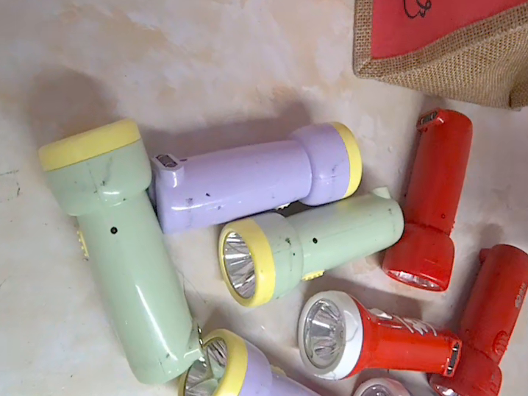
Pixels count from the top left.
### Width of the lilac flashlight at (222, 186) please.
approximately 3.5 centimetres

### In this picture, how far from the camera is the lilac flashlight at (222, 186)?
approximately 25.5 centimetres

